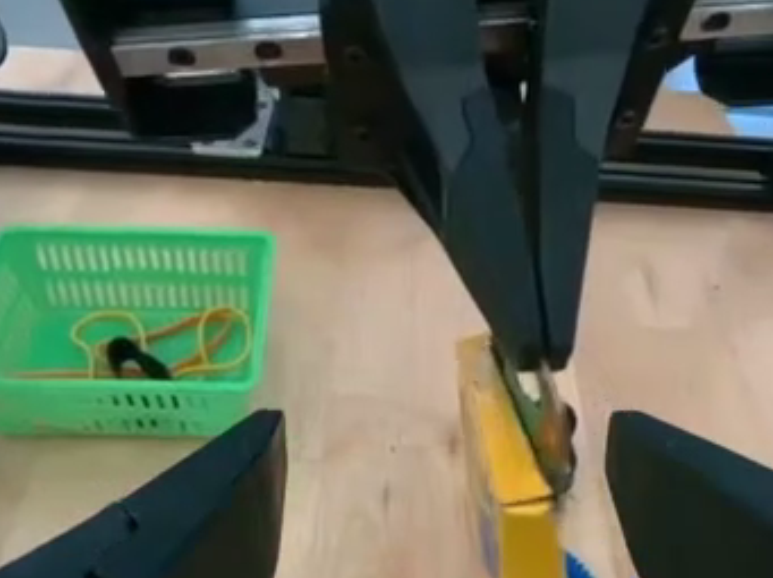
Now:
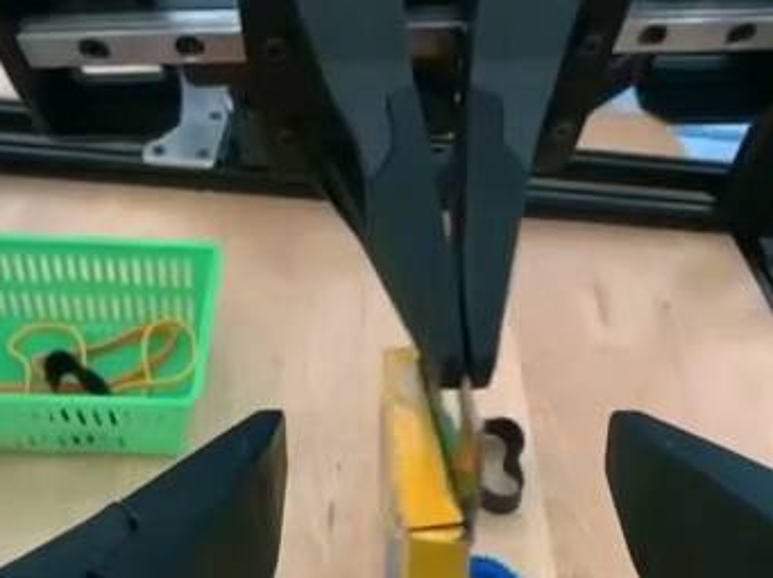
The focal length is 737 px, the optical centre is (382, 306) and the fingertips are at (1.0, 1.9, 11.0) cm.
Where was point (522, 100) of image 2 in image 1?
[592, 96]
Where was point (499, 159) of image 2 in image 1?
[572, 156]
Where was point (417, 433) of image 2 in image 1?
[497, 413]
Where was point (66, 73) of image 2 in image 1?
[152, 79]
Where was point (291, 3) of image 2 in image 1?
[370, 12]
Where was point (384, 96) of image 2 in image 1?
[459, 97]
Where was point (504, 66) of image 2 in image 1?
[574, 64]
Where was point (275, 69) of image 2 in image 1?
[353, 73]
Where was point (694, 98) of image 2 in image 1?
[756, 80]
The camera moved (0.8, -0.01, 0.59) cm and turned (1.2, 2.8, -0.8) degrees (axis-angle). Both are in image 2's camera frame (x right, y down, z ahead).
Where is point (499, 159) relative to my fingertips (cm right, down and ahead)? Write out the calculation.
Match in image 1: (572, 156)
Lens distortion: small
With the camera's turn undone = (572, 156) rotated by (-1.2, -2.8, 0.8) degrees = (535, 176)
Parallax in x = 535 - 499 = 36 px
Pixels from centre = 535 - 382 = 153 px
Depth = (focal length · move right - pixels from centre · move ahead) / parallax = (737 · 0.8 - 153 · 0.59) / 36 = (589.6 - 90.27) / 36 = 499.33 / 36 = 13.9 cm
Right of the camera = (x - centre x) · depth / focal length = (499 - 382) · 13.9 / 737 = 2.2 cm
Down from the camera = (y - centre y) · depth / focal length = (159 - 306) · 13.9 / 737 = -2.8 cm
From the fingertips = (right, down, depth) - fingertips = (2.2, -2.8, 13.9) - (1.0, 1.9, 11.0) = (1.2, -4.7, 2.9) cm
Would the fingertips close on that exact spot? no
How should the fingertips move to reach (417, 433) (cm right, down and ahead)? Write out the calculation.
Match in image 1: (497, 413)
Lens distortion: small
With the camera's turn undone = (497, 413) rotated by (-1.2, -2.8, 0.8) degrees = (459, 429)
Parallax in x = 459 - 417 = 42 px
Pixels from centre = 459 - 382 = 77 px
Depth = (focal length · move right - pixels from centre · move ahead) / parallax = (737 · 0.8 - 77 · 0.59) / 42 = (589.6 - 45.43) / 42 = 544.17 / 42 = 13.0 cm
Right of the camera = (x - centre x) · depth / focal length = (417 - 382) · 13.0 / 737 = 0.6 cm
Down from the camera = (y - centre y) · depth / focal length = (433 - 306) · 13.0 / 737 = 2.2 cm
From the fingertips = (right, down, depth) - fingertips = (0.6, 2.2, 13.0) - (1.0, 1.9, 11.0) = (-0.4, 0.3, 2.0) cm
Would the fingertips close on that exact spot? no
